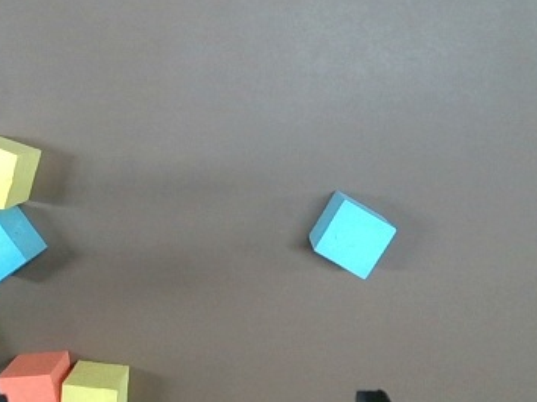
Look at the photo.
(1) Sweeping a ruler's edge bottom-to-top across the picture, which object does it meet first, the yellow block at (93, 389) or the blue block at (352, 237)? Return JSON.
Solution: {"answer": "the yellow block"}
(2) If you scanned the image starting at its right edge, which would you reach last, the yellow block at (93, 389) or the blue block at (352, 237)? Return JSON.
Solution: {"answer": "the yellow block"}
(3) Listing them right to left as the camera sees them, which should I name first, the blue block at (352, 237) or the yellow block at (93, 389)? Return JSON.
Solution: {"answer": "the blue block"}
